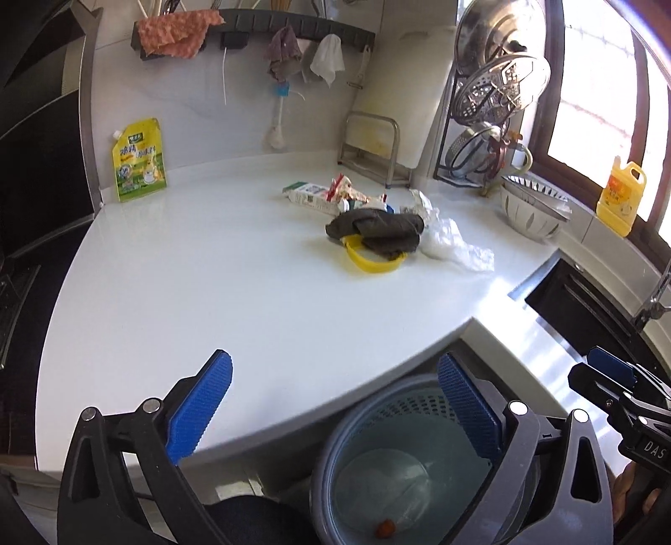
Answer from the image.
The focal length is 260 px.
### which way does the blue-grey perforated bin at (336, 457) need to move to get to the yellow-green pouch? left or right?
left

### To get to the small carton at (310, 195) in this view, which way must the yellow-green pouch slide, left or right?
right

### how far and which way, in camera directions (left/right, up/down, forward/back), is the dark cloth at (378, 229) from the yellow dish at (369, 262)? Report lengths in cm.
1.2 right, then 4.2 up, then 0.6 forward

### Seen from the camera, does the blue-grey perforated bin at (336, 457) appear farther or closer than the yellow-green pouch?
closer

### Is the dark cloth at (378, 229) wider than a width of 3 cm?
yes

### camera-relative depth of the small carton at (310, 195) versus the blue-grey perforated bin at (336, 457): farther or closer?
farther

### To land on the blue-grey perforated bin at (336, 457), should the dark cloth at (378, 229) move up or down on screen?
down

